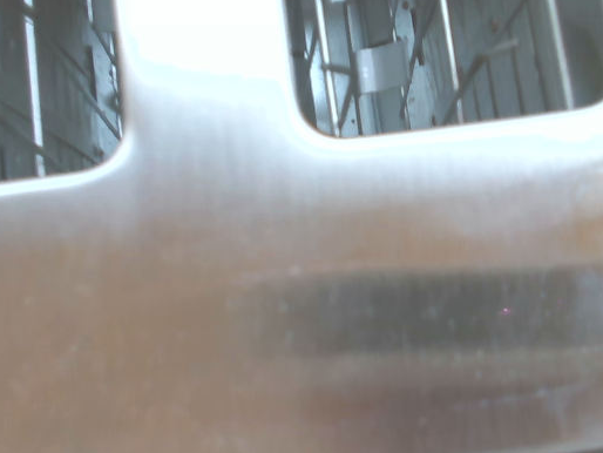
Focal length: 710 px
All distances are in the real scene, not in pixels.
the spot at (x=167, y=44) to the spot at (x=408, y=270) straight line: 3.6 centimeters
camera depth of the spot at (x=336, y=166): 7.6 centimeters
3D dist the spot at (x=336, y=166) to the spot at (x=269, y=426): 2.8 centimeters
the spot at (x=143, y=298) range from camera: 7.5 centimeters
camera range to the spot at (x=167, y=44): 7.8 centimeters
